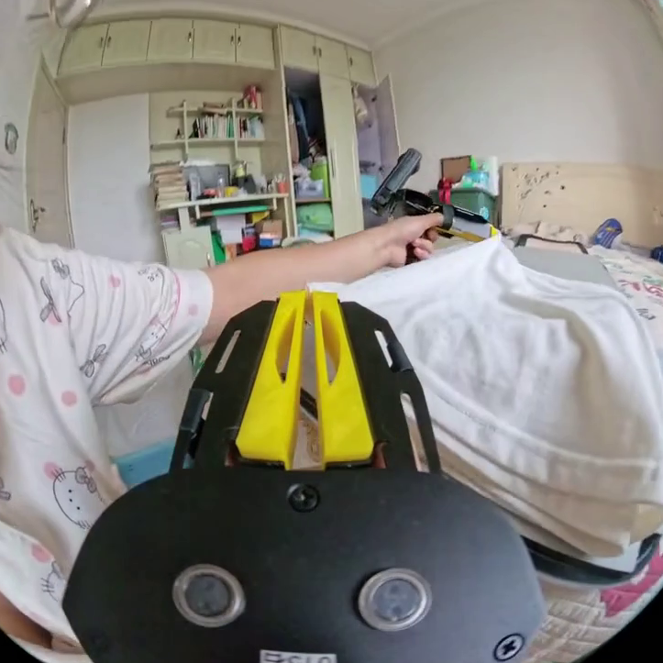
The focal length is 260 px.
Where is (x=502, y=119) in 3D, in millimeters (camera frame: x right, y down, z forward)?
(2994, -3337, 2836)

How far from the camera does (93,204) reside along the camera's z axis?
302.6 centimetres

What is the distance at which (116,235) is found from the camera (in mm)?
3502

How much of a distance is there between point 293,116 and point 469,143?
10.927 ft

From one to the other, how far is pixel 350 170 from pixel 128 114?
4.668m

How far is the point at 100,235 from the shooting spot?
3322 mm

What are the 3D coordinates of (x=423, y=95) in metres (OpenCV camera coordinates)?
(1.995, -4.541, 3.601)

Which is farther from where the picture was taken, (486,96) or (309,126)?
(309,126)

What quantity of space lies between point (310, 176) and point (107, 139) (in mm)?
4135

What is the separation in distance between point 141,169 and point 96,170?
91.5cm

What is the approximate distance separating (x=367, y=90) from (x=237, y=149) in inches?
132.38

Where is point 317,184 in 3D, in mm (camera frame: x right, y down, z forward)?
(-222, -2820, 4469)

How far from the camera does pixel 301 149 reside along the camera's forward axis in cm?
411.0

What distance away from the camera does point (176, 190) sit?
3.049m

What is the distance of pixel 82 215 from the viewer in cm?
296.6

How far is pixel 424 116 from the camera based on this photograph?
12.600 feet

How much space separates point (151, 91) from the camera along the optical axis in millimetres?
2687

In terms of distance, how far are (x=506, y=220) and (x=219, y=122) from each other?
5.483m

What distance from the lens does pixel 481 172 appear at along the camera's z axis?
329.2cm
